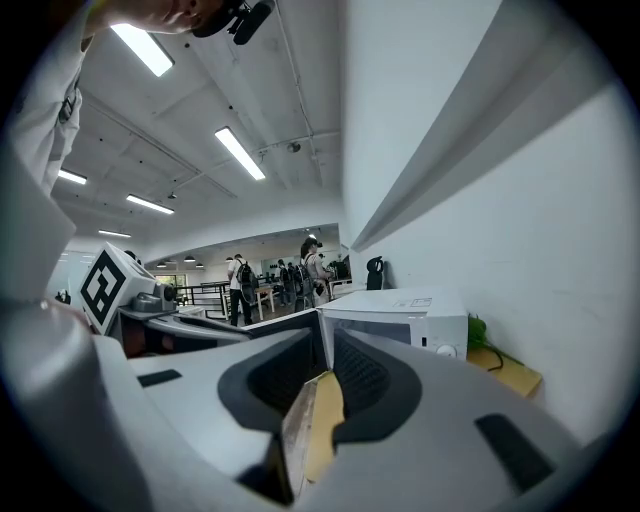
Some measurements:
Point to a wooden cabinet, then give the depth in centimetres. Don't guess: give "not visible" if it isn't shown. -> not visible
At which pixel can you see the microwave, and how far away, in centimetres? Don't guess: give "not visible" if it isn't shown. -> (x=410, y=305), 34.2 centimeters
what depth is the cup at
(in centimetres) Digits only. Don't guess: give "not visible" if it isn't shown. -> not visible
